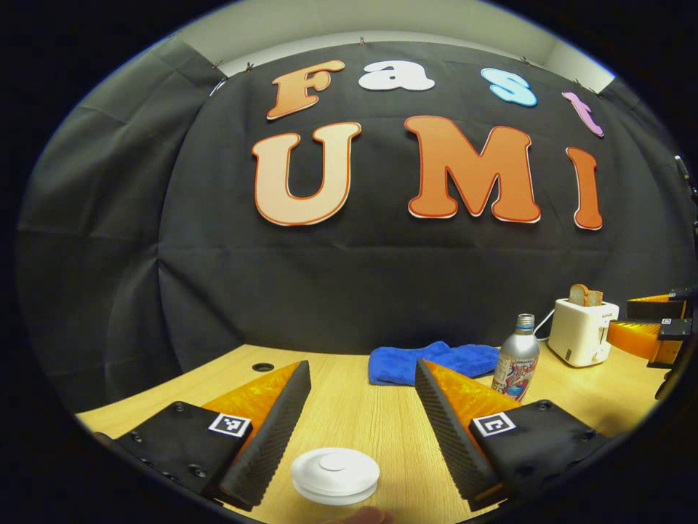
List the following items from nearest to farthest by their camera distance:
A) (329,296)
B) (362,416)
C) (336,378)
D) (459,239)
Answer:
(362,416) → (336,378) → (459,239) → (329,296)

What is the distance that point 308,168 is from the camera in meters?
0.593

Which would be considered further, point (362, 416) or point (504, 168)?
point (504, 168)

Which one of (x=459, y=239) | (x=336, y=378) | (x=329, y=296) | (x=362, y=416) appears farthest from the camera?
(x=329, y=296)

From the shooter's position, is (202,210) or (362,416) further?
(202,210)

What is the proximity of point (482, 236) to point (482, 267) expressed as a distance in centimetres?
9.1

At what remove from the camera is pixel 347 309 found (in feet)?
1.954

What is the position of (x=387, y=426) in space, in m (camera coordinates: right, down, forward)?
(0.054, 0.278, 0.264)

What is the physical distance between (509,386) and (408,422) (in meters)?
0.165

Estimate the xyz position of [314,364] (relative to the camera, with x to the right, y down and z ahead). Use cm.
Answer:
(-8.8, 28.9, 52.3)

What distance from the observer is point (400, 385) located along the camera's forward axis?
399mm

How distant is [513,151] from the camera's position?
0.471 metres

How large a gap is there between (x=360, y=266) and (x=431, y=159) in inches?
14.33

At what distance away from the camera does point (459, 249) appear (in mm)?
533

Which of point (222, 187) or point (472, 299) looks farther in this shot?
point (222, 187)

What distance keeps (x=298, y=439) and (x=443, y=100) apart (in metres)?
0.954

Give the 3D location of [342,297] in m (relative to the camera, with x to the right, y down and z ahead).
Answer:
(-0.016, 0.103, 0.595)

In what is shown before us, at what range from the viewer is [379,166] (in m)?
0.554

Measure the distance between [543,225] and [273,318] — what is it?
2.750ft

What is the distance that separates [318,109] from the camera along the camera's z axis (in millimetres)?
578

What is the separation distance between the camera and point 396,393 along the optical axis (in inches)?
14.54

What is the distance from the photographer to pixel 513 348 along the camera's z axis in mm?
210

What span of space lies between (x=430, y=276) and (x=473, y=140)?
17.68 inches
